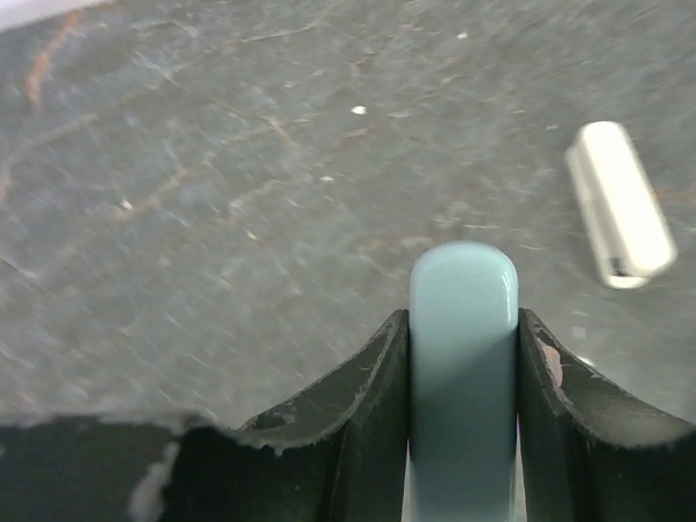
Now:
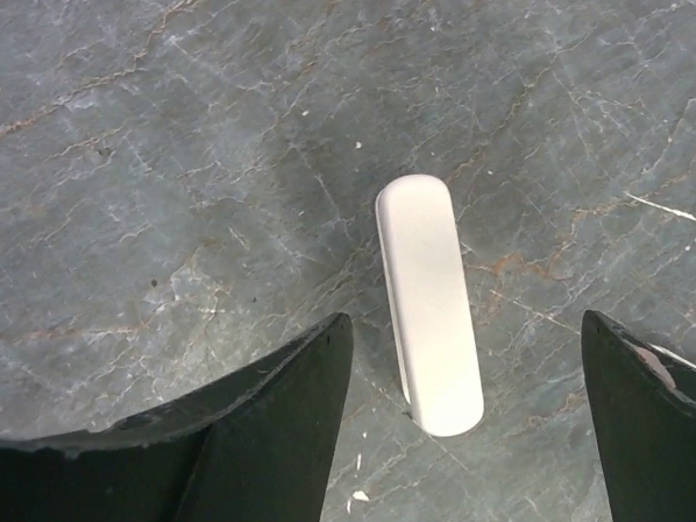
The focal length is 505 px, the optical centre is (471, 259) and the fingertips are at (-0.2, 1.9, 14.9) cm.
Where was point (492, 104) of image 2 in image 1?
[629, 99]
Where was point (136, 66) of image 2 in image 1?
[428, 95]
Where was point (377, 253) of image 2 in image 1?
[571, 188]
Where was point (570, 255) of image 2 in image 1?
out of view
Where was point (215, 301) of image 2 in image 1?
[475, 220]
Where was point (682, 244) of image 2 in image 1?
out of view
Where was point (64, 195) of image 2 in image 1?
[393, 162]
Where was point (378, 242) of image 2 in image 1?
[572, 182]
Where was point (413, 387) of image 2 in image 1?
[623, 247]
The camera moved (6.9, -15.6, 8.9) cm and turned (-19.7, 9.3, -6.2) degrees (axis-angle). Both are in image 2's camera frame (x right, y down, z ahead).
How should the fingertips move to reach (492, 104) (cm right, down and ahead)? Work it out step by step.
Match in image 1: (629, 99)
Lens distortion: small
Corrected for the turn = (629, 99) rotated by (19.7, -9.3, 6.2) degrees = (591, -94)
Disparity in y = -94 - 104 = -198 px
Pixels from centre = -94 - 259 = -353 px
Depth = (focal length · move down - pixels from centre · move ahead) / disparity = (505 · (-15.6) - (-353) · 8.9) / (-198) = (-7878 - (-3141.7)) / (-198) = -4736.3 / (-198) = 23.9 cm
Right of the camera = (x - centre x) · depth / focal length = (492 - 471) · 23.9 / 505 = 1.0 cm
Down from the camera = (y - centre y) · depth / focal length = (104 - 259) · 23.9 / 505 = -7.3 cm
From the fingertips = (right, down, depth) - fingertips = (1.0, -7.3, 23.9) - (-0.2, 1.9, 14.9) = (1.2, -9.2, 9.0) cm
Is that point where the fingertips would close? no
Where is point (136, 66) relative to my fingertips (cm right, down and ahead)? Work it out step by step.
Match in image 1: (428, 95)
Lens distortion: small
Corrected for the turn = (428, 95) rotated by (19.7, -9.3, 6.2) degrees = (358, -150)
Disparity in x = 358 - 136 = 222 px
Pixels from centre = 358 - 471 = -113 px
Depth = (focal length · move right - pixels from centre · move ahead) / disparity = (505 · 6.9 - (-113) · 8.9) / 222 = (3484.5 - (-1005.7)) / 222 = 4490.2 / 222 = 20.2 cm
Right of the camera ≈ -13.6 cm
Down from the camera ≈ -7.8 cm
From the fingertips = (right, down, depth) - fingertips = (-13.6, -7.8, 20.2) - (-0.2, 1.9, 14.9) = (-13.4, -9.7, 5.3) cm
Is that point where the fingertips would close? no
